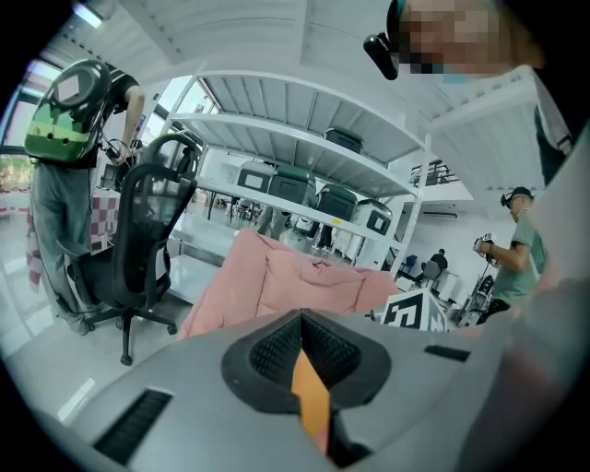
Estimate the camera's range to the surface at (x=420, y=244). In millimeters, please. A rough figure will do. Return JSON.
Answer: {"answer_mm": 3676}
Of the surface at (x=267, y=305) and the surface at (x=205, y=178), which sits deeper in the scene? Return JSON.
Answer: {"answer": "surface at (x=205, y=178)"}
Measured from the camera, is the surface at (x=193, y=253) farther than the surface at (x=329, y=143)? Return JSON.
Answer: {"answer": true}
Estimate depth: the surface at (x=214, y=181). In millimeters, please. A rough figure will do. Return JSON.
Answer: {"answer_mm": 724}
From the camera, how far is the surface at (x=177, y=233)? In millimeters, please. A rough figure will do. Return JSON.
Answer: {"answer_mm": 752}
